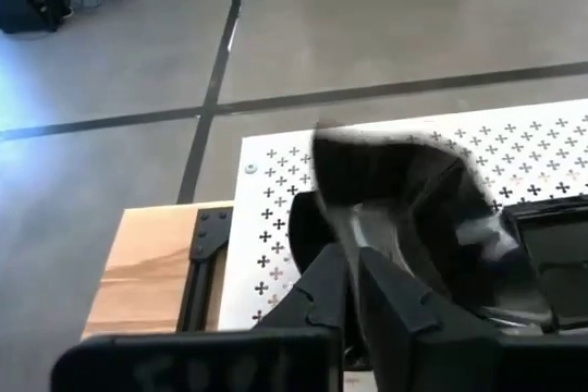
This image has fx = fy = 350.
the square dish at (586,256) left-right relation to gripper	right
end effector to the square dish at (586,256) axial (cm)	5
